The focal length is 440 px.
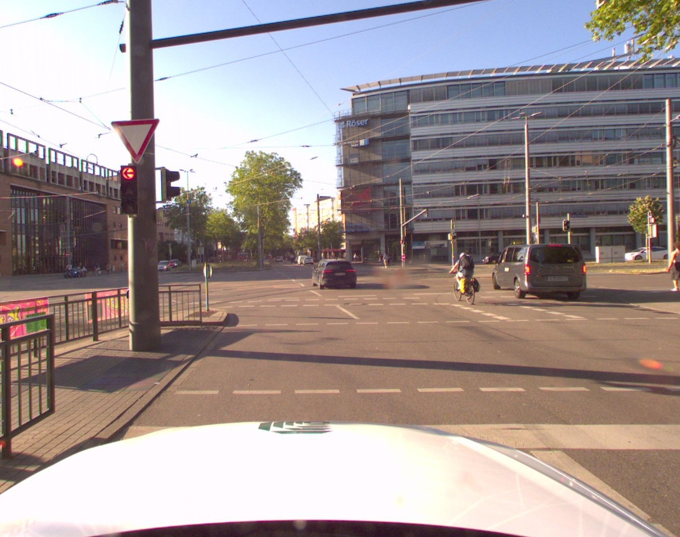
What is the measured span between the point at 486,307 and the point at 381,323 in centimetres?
452

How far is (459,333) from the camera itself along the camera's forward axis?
9029 millimetres

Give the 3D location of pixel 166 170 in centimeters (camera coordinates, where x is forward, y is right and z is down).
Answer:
(726, -303, -169)

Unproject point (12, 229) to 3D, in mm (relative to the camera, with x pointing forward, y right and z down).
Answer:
(56402, -46253, -5458)

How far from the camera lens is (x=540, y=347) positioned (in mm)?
7708

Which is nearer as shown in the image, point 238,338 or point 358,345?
point 358,345

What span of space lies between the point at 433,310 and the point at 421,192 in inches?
2002

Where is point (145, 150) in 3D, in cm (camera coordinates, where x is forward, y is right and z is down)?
(711, -335, -201)

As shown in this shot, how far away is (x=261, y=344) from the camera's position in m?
7.86

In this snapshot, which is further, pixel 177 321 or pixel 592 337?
pixel 177 321

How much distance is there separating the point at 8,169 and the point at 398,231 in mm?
55398

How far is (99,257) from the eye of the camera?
73.1 metres

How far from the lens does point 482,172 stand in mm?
60859

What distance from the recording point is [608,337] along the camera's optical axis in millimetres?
8627

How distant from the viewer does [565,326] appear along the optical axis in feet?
32.2

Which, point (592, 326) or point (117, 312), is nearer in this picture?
point (117, 312)

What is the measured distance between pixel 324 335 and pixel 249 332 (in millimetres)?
1608

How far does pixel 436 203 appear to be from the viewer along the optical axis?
6124 centimetres

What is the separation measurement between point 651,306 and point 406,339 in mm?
9240

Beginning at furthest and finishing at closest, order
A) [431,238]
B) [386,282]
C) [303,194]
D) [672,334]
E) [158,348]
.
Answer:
[431,238], [303,194], [386,282], [672,334], [158,348]

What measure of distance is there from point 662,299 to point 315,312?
35.6ft

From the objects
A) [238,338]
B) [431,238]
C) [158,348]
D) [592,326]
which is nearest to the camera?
[158,348]

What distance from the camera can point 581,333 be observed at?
8972 mm
